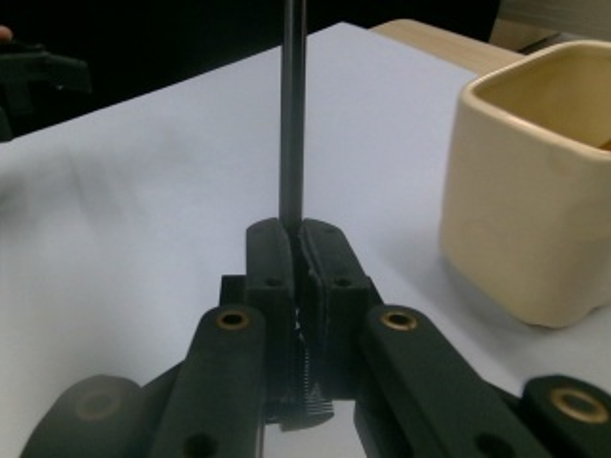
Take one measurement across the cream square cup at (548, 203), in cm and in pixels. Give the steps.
True size ≈ 13.5 cm
Edges: (548, 48), (548, 325)
Size in pixels = 325 - 48 = 277 px
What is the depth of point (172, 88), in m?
0.536
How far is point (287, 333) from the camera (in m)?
0.075
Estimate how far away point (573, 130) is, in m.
0.219
